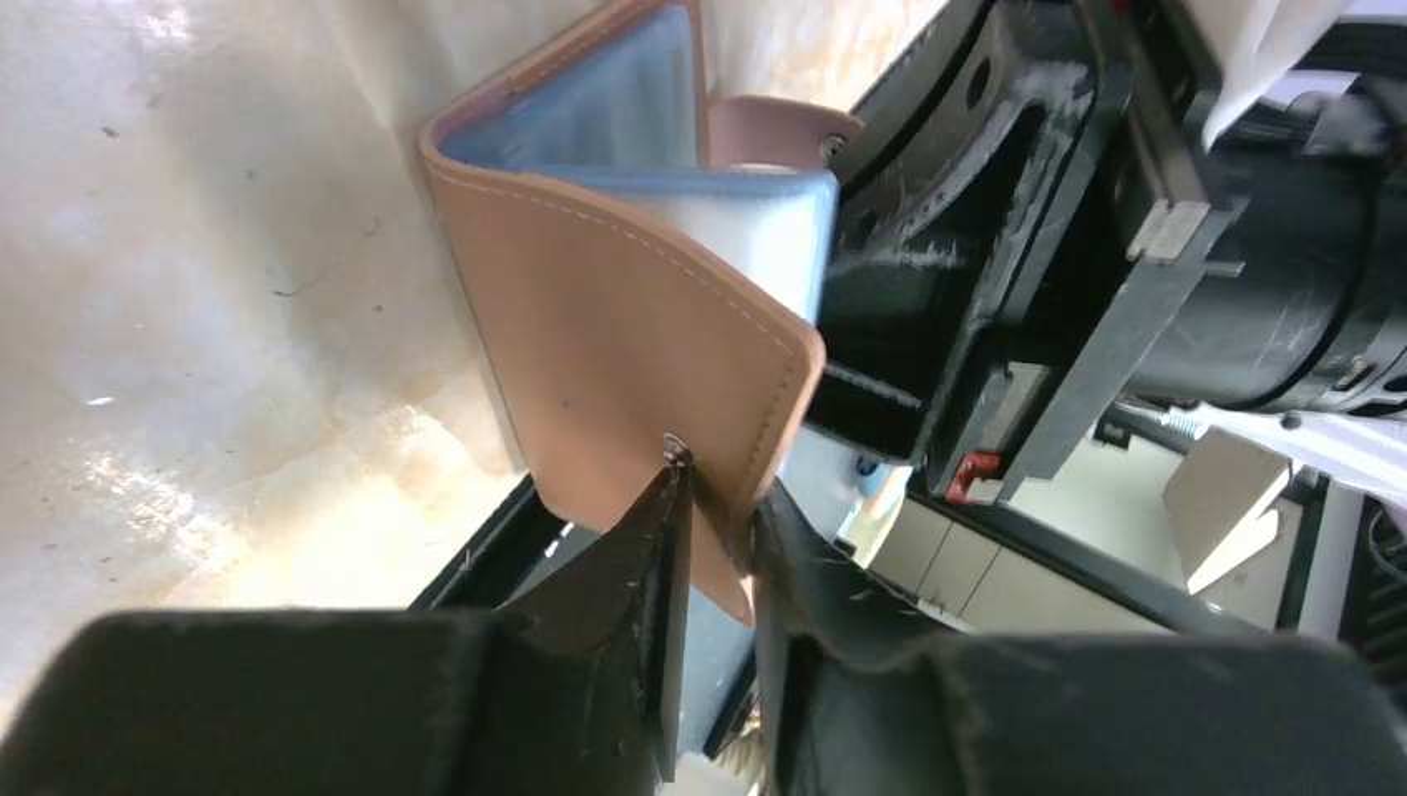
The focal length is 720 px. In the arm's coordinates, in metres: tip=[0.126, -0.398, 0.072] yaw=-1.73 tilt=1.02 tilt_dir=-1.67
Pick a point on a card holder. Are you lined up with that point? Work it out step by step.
Card holder: pixel (642, 257)
Where the gripper would land if lowered straight down: (518, 390)
Offset right in the image ≈ -0.005 m (measured in the arm's xy plane; from this camera angle, the point appears right of the landing spot)
Offset up in the image ≈ 0.059 m
Image right, in the arm's axes = (cos(yaw), sin(yaw)) = (cos(-1.73), sin(-1.73)) = (-0.159, -0.987)
Image up, in the arm's axes = (-sin(yaw), cos(yaw)) = (0.987, -0.159)
Move = offset right · image right + offset up · image up = -0.005 · (-0.159, -0.987) + 0.059 · (0.987, -0.159) = (0.059, -0.004) m
Target = tip + move = (0.126, -0.398) + (0.059, -0.004) = (0.185, -0.402) m
Distance to move = √(0.059² + (-0.004)²) = 0.059 m
Lined up (within 0.02 m)? 0.059 ≥ 0.02, so no
